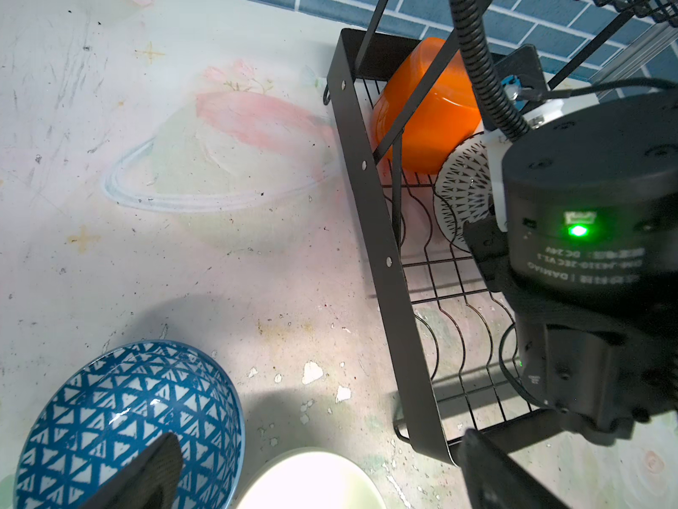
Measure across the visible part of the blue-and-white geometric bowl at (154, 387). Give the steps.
Physical size ≈ 11.6 cm
Opposite edges: (34, 424), (244, 424)
Apparent size = 244 − 34 = 210 px
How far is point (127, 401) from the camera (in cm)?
20.2
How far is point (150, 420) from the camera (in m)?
0.206
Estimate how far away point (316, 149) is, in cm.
34.1
